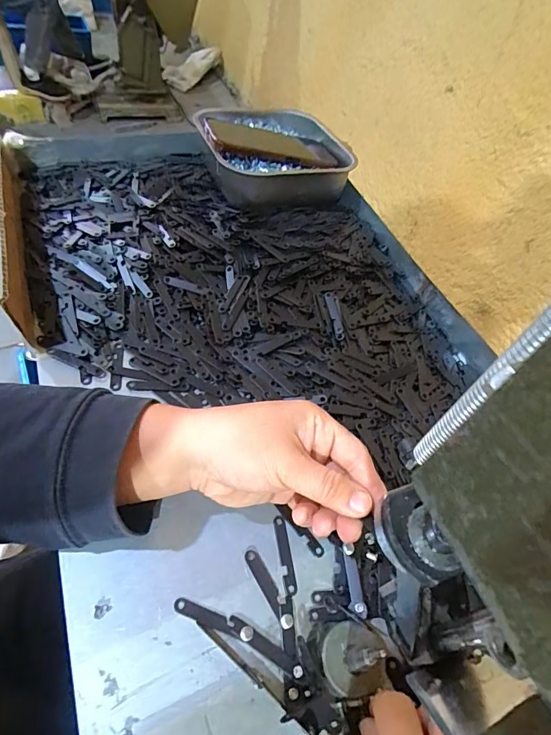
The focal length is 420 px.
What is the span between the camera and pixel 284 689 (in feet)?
0.81

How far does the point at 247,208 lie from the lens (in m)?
0.49

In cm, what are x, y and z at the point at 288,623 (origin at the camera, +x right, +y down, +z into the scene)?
(0.8, 16.3, 26.9)

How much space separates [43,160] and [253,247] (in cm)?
29.6

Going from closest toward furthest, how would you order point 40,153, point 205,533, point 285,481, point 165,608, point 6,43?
1. point 285,481
2. point 165,608
3. point 205,533
4. point 40,153
5. point 6,43

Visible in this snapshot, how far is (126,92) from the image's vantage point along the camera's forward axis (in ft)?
7.33

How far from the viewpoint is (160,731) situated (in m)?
0.23

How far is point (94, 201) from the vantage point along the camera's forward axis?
1.606 feet

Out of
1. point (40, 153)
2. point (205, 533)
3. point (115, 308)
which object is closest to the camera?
point (205, 533)

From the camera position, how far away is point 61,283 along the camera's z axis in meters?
0.41

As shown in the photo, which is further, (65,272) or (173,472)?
(65,272)

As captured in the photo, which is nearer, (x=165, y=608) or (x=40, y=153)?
(x=165, y=608)

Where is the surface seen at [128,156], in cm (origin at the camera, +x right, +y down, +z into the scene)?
(-18.9, -27.2, 54.3)

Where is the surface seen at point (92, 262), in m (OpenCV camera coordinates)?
(-0.182, -0.105, 0.422)

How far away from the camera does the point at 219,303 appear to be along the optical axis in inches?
16.51

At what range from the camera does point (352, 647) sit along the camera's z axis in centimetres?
25.5

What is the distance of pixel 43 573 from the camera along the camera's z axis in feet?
1.45

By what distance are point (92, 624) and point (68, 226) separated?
381 mm

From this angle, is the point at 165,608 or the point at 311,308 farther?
the point at 311,308

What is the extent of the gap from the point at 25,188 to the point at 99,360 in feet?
0.90

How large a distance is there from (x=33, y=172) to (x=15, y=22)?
7.115 ft

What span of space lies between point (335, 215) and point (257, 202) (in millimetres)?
99

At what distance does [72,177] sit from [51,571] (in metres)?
0.45
